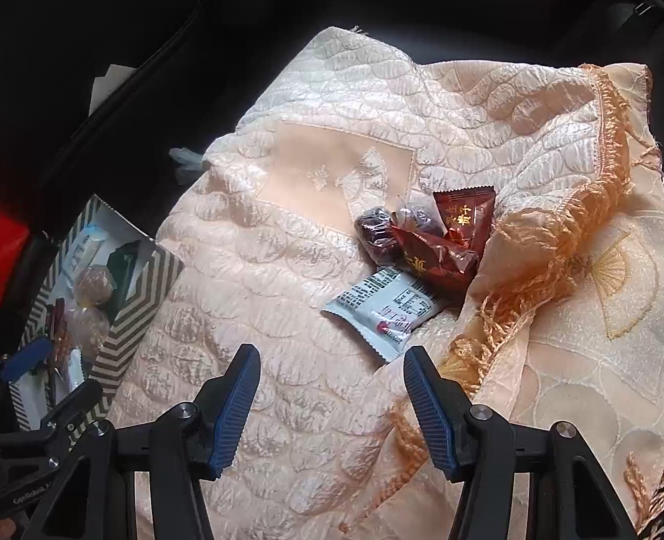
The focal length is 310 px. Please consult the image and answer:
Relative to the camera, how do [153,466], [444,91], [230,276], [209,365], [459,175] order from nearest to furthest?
1. [153,466]
2. [209,365]
3. [230,276]
4. [459,175]
5. [444,91]

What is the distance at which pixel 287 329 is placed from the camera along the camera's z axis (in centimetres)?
20.5

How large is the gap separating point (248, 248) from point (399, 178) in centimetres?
14.6

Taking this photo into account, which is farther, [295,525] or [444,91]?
[444,91]

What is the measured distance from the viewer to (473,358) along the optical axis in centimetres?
14.0

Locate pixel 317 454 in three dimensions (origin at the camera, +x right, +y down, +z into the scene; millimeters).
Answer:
(-8, 106, 155)

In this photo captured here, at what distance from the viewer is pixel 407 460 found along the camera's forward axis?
0.13m

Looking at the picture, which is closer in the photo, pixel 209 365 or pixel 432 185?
pixel 209 365

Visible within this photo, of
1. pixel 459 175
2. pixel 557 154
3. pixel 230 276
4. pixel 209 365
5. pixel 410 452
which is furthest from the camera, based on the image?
pixel 459 175

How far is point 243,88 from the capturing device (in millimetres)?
569

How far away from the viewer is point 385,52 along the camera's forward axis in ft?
0.96

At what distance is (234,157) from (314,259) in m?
0.14

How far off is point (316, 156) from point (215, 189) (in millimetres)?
100

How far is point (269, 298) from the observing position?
0.716 ft

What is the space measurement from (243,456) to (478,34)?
572 mm

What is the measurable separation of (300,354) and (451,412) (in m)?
0.13

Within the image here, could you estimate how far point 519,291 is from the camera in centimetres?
13.4

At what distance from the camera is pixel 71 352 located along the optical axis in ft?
0.66

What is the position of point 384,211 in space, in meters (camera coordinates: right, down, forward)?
(0.041, -0.046, 0.234)

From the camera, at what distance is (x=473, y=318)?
0.518 ft

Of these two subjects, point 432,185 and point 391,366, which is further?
point 432,185

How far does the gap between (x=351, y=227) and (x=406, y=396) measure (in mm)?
149

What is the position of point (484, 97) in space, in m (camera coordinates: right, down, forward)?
(0.150, -0.171, 0.241)
